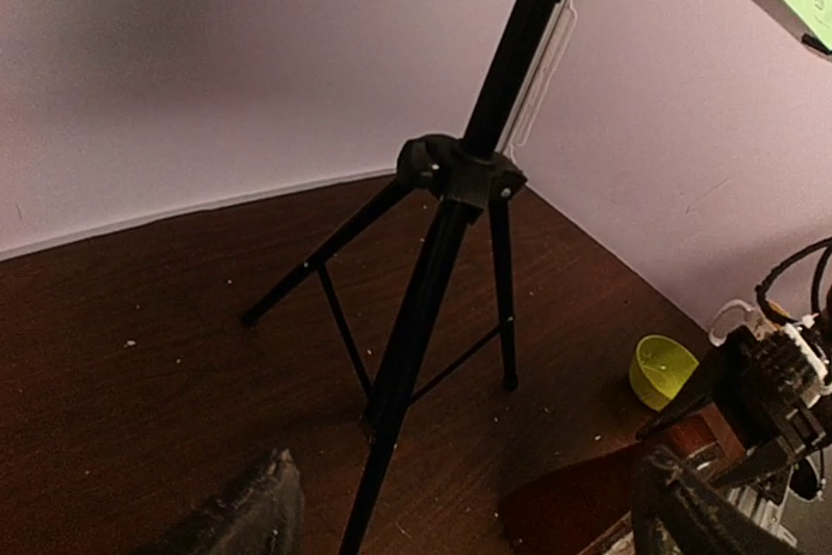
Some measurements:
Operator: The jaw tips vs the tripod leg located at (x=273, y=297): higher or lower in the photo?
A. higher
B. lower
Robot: B
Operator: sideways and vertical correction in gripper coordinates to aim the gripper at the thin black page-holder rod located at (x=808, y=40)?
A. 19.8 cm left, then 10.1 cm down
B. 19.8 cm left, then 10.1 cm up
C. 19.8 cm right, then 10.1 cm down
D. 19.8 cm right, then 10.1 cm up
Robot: D
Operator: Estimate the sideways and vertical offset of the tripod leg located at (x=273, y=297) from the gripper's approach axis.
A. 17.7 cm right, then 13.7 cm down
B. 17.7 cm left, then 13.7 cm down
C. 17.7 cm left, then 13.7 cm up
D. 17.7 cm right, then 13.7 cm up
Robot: B
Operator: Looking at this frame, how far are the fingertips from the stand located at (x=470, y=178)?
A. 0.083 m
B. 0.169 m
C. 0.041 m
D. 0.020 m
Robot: B
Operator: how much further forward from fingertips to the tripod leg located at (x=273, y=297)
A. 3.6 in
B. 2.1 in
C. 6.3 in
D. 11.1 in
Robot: D
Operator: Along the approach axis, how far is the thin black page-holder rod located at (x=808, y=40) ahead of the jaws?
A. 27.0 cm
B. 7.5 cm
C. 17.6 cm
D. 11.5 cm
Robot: C
